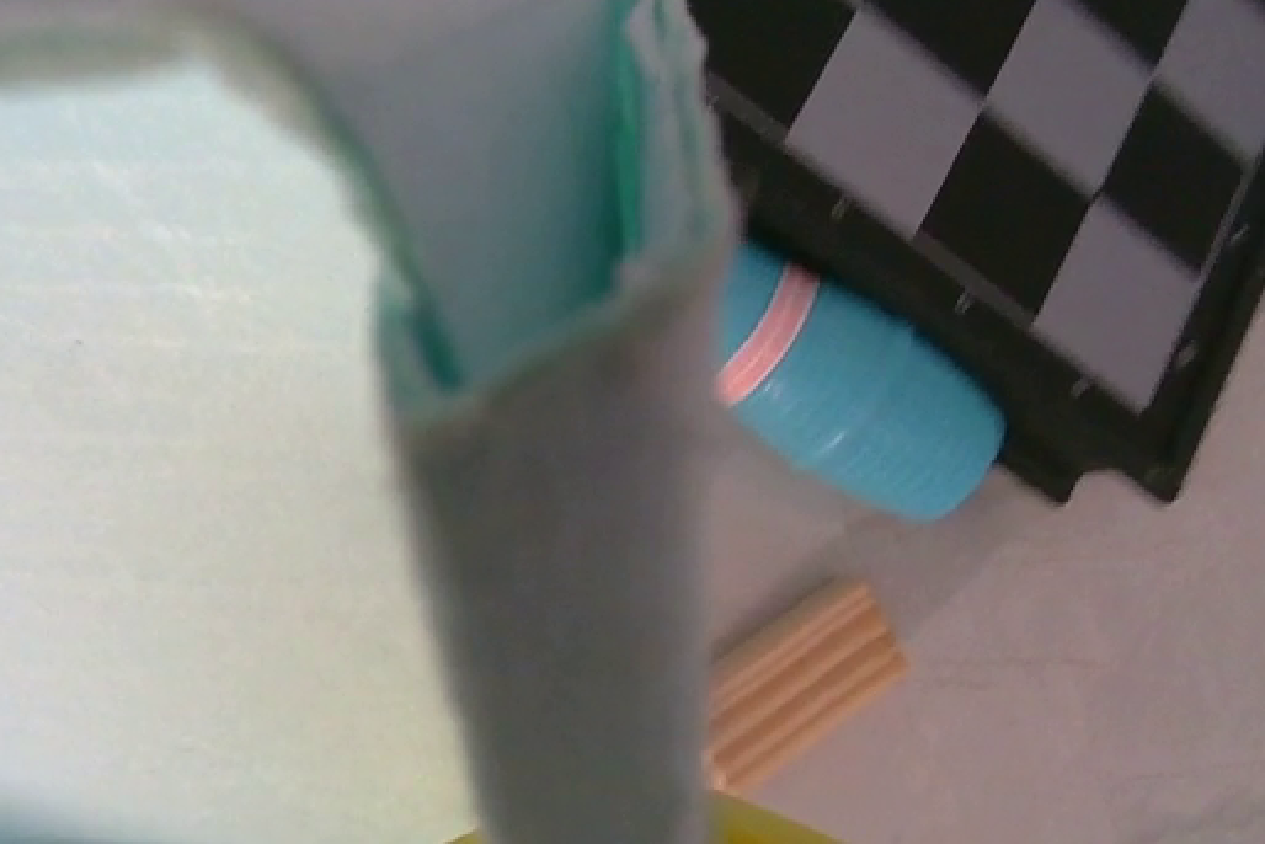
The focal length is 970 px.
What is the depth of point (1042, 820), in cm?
28.7
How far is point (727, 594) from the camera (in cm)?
25.9
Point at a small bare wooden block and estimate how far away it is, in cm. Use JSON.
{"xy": [818, 663], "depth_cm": 25.0}
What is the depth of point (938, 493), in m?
0.236
